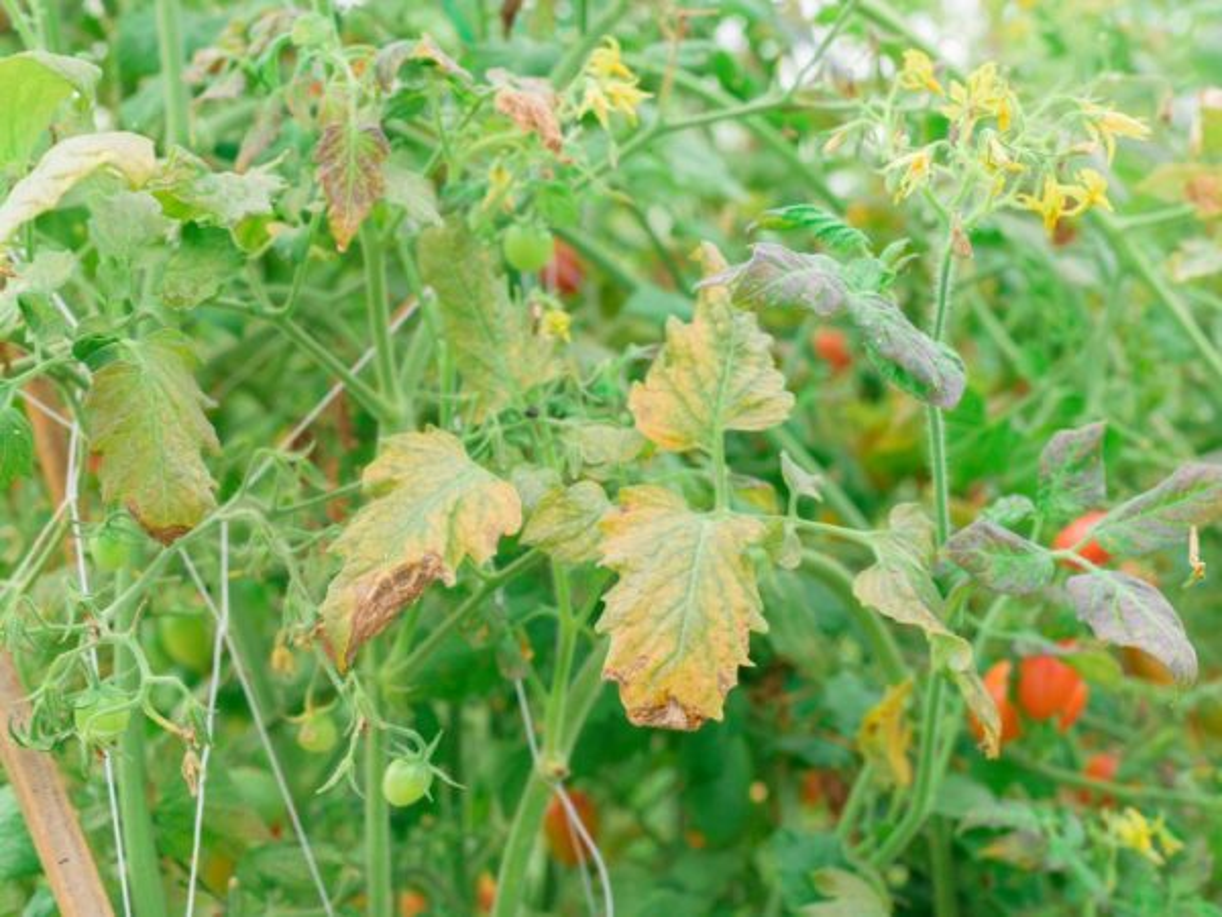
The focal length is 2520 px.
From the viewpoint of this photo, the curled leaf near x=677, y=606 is 0.67 metres away.
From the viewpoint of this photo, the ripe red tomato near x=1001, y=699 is 0.94 metres away.
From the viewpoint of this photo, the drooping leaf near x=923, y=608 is 0.70 metres away.
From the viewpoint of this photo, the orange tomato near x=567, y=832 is 1.04 metres away.
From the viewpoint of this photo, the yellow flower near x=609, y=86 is 0.76 metres away.
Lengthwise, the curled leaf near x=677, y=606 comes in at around 0.06 metres.
